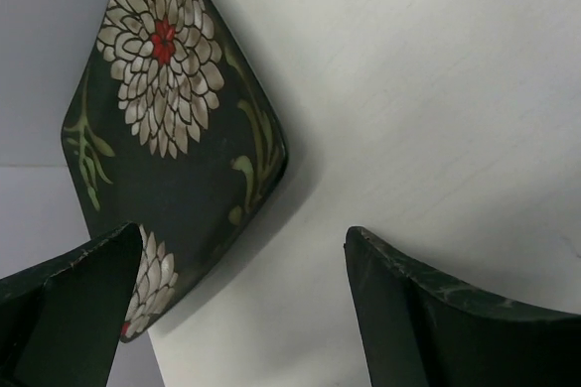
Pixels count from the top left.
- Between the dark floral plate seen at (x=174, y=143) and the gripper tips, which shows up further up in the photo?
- The dark floral plate seen at (x=174, y=143)
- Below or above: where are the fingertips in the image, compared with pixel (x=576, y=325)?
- Above
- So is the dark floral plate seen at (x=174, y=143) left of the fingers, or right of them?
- Left!
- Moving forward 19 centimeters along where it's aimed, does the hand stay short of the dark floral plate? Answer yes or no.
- No
